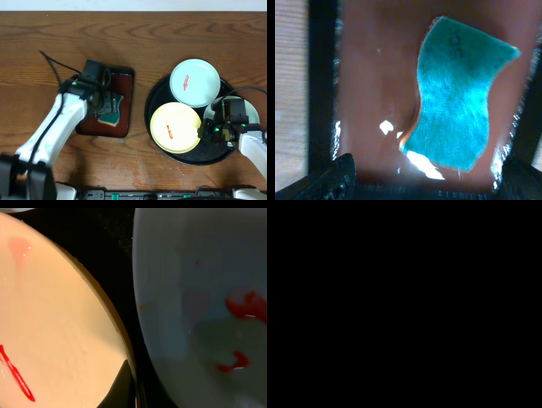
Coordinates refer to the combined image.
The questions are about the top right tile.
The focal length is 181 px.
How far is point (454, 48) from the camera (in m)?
0.139
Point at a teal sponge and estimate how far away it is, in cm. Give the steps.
Location: (456, 95)
Endpoints: (429, 161), (478, 30)
Size in the image = sqrt((478 - 429)^2 + (161 - 30)^2) = 140 px
Real size: about 11.7 cm
Distance = focal length * real size / size in the image = 181 * 11.7 / 140 = 15.1 cm
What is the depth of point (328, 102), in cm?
15.5
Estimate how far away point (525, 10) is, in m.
0.154
